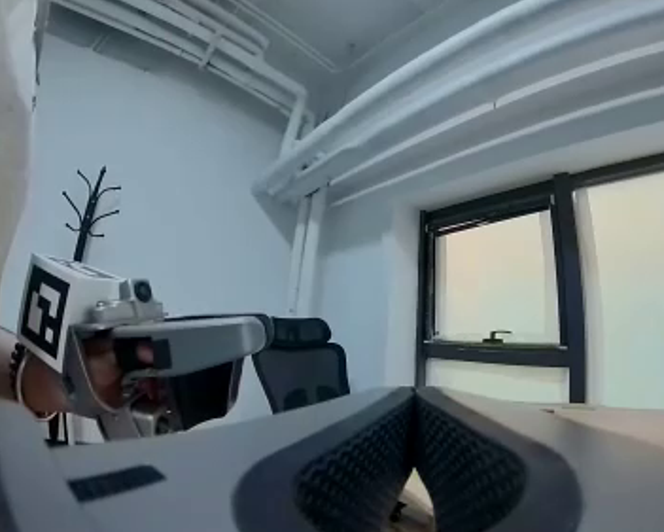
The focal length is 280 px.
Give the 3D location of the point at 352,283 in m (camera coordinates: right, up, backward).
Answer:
(0.134, -0.113, -1.903)

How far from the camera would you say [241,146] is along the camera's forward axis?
7.569 ft

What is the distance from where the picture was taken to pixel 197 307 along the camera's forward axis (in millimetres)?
2052

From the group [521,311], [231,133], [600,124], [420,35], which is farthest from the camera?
[231,133]

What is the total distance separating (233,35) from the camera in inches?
68.46

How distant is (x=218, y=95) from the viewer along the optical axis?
2194 millimetres

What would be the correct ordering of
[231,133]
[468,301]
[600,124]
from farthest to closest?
[231,133], [468,301], [600,124]

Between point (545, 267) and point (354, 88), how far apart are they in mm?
2119

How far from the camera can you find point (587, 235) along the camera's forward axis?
0.98 m

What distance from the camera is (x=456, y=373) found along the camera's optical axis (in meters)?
1.47

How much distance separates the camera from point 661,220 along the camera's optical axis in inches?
27.20

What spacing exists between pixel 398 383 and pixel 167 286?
1.62m

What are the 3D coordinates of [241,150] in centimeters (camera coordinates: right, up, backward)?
(-77.8, 92.7, -230.3)

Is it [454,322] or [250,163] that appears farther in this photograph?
[250,163]

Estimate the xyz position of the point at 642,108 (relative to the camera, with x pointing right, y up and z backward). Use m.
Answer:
(1.143, 0.615, -0.573)

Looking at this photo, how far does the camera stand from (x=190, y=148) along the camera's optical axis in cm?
207.1

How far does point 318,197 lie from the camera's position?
2.12m

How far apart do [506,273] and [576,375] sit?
64.1 cm

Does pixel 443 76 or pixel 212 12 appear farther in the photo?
pixel 212 12

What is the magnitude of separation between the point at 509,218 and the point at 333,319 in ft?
4.35

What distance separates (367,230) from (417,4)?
5.624 ft

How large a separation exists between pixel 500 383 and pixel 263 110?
108.92 inches

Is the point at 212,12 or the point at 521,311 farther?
the point at 212,12
